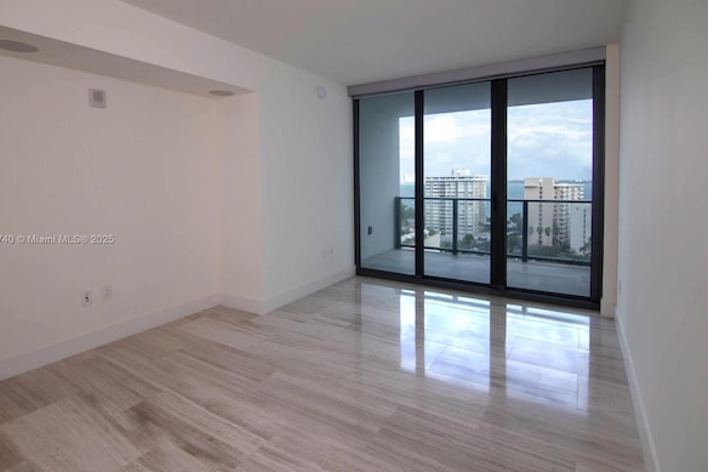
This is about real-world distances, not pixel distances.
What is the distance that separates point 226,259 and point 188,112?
1480mm

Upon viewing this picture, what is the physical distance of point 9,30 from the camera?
2218 mm

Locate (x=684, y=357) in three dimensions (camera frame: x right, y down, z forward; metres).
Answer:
(1.07, 0.40, 1.35)

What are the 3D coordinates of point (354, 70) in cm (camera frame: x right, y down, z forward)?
(0, -176, 441)

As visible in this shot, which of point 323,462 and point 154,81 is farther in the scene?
point 154,81

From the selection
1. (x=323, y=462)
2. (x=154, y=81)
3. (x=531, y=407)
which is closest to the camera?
(x=323, y=462)

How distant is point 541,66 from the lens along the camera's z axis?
3.94 meters

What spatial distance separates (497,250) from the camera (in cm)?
449

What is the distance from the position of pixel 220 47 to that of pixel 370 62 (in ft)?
4.75

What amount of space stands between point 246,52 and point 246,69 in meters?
0.15

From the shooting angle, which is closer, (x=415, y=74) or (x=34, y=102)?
(x=34, y=102)

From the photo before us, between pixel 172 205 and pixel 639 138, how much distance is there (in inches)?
143

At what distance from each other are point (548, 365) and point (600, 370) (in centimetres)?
32

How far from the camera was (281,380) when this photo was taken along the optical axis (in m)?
2.69

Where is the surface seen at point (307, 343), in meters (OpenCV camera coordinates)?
(-0.38, 0.87, 3.29)

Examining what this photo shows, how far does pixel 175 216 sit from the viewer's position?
3.84 meters

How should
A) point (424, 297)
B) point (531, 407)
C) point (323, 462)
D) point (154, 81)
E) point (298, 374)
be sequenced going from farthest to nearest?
point (424, 297), point (154, 81), point (298, 374), point (531, 407), point (323, 462)

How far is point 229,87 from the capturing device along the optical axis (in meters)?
3.64

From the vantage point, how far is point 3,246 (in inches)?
105

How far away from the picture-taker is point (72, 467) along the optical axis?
6.19 feet

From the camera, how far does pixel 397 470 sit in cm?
186

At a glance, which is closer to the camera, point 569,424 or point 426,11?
point 569,424

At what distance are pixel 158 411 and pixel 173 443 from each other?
356 mm
